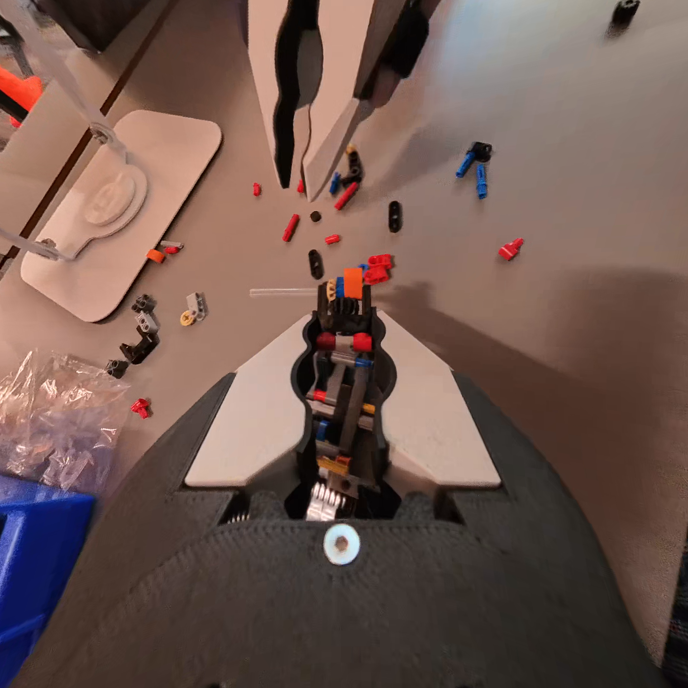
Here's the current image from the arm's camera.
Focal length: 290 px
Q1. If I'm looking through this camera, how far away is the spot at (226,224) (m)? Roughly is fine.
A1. Roughly 0.25 m

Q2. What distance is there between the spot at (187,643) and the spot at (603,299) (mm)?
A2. Roughly 211 mm

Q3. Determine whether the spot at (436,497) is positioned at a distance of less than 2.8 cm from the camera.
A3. No

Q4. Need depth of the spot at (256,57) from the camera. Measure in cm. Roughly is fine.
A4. Roughly 15 cm

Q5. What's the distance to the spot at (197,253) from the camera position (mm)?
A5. Roughly 249 mm

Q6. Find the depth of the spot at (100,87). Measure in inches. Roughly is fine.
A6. Roughly 15 in

